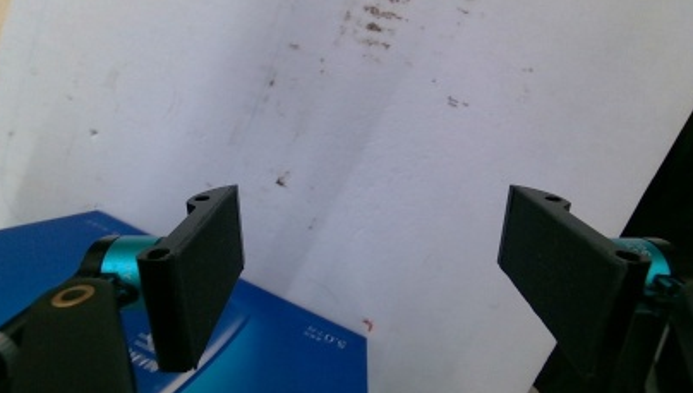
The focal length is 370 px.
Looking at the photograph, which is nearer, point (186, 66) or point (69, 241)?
point (69, 241)

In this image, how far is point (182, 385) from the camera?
0.18 m

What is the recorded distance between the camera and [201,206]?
0.09 m

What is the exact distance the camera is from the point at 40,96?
29.2cm

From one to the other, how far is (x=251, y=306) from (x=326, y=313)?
0.07 meters

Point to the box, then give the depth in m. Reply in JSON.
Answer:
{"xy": [277, 347], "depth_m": 0.243}

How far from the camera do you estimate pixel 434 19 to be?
0.905 ft

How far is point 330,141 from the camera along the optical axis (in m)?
0.29

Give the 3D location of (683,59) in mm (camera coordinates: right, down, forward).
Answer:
(244, -100, 275)

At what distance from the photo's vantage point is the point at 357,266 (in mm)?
301

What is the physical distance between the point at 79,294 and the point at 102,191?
0.28m

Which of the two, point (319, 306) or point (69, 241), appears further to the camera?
point (319, 306)

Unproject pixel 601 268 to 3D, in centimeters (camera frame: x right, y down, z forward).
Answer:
(4.8, 1.4, 7.1)

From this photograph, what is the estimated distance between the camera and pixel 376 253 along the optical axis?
29.9 cm

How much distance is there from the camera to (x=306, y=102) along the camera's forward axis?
28.6cm

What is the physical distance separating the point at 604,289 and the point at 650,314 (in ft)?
0.03

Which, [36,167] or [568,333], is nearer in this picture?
[568,333]

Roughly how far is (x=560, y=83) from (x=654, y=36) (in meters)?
0.07
